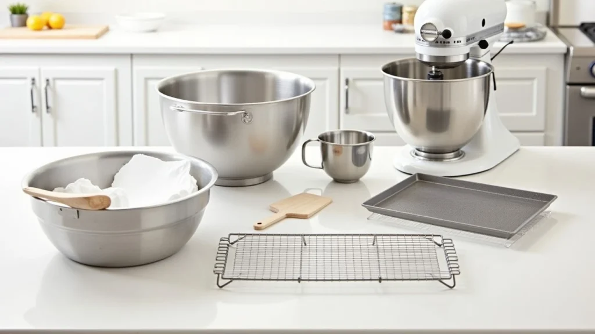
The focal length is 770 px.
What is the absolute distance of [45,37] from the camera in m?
3.19

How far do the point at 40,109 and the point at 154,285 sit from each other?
2276mm

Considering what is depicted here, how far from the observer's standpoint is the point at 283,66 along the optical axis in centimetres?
312

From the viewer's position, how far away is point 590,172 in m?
1.67

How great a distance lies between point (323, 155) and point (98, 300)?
2.09 feet

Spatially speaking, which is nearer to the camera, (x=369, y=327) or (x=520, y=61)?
(x=369, y=327)

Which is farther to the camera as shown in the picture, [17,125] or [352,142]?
[17,125]

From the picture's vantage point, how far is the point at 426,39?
157cm

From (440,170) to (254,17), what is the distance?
224 cm

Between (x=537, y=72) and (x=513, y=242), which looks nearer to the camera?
(x=513, y=242)

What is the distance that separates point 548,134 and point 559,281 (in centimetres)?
216

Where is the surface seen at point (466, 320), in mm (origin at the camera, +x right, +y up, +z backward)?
(225, -205, -1021)

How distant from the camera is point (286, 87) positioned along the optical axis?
176 centimetres

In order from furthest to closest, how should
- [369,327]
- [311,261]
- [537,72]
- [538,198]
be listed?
[537,72] → [538,198] → [311,261] → [369,327]

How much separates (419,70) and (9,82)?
6.50 ft

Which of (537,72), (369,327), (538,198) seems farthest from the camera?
(537,72)

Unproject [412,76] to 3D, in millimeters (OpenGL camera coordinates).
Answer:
(276, 217, -1840)

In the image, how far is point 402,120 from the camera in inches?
65.8

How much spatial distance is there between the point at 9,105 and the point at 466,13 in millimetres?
2242

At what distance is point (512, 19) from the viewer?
129 inches

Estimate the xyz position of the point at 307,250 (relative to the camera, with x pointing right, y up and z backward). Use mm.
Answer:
(15, -135, -1235)

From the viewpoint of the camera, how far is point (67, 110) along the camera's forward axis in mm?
3191

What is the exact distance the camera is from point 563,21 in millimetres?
3547
